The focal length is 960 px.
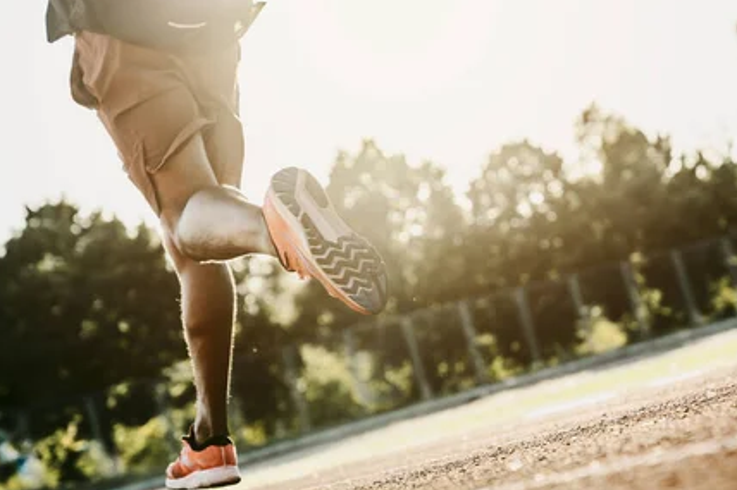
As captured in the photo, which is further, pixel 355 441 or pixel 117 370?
pixel 117 370

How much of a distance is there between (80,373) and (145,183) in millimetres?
25677

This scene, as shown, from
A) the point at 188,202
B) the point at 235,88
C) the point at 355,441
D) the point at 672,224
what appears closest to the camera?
the point at 188,202

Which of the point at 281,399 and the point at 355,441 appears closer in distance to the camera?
the point at 355,441

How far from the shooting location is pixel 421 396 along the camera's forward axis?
2512 cm

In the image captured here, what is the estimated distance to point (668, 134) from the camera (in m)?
42.3

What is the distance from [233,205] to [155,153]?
429mm

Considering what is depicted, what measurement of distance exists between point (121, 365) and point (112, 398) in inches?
223

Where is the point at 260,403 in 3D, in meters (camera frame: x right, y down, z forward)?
(-2.58, 3.81, 23.02)

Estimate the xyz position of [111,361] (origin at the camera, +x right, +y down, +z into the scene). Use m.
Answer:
(-7.41, 3.38, 27.73)

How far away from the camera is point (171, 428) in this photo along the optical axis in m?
22.1

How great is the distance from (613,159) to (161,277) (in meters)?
20.0

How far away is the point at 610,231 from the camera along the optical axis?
115 ft

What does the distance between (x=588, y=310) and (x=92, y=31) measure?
84.5ft

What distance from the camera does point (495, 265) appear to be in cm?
3514

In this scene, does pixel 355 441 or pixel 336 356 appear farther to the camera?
pixel 336 356

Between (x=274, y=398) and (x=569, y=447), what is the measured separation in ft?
69.9

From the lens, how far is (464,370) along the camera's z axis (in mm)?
26257

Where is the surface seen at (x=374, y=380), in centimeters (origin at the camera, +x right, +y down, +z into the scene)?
(16, 353, 2475)

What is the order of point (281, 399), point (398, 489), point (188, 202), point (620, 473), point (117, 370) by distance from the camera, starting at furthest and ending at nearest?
point (117, 370) → point (281, 399) → point (188, 202) → point (398, 489) → point (620, 473)

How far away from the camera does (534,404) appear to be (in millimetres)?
9008

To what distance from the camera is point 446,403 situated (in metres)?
20.2

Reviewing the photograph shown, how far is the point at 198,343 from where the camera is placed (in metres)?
3.36
